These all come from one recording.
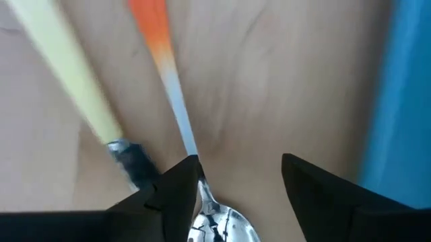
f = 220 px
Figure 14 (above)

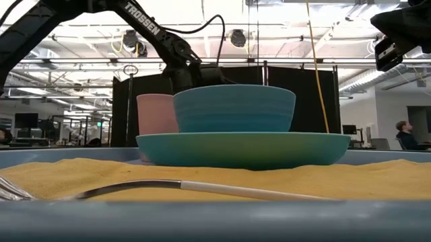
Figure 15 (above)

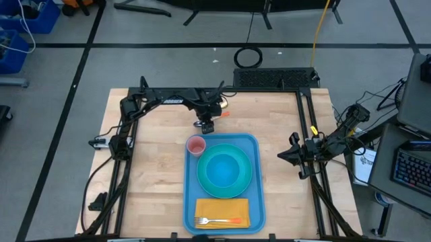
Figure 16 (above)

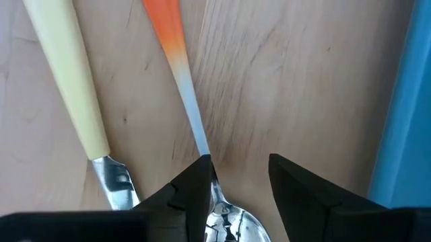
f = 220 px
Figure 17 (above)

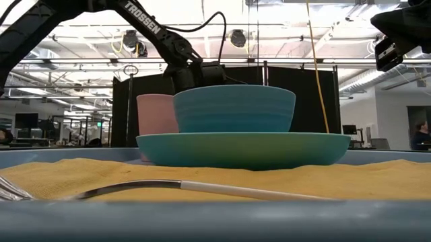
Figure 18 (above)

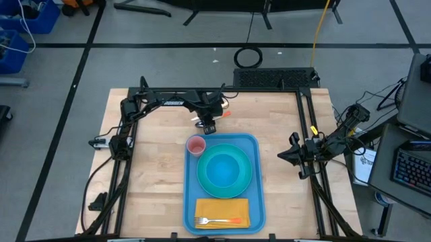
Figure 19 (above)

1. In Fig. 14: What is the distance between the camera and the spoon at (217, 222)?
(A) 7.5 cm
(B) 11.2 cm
B
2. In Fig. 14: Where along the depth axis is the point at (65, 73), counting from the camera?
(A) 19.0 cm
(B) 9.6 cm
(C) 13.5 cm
B
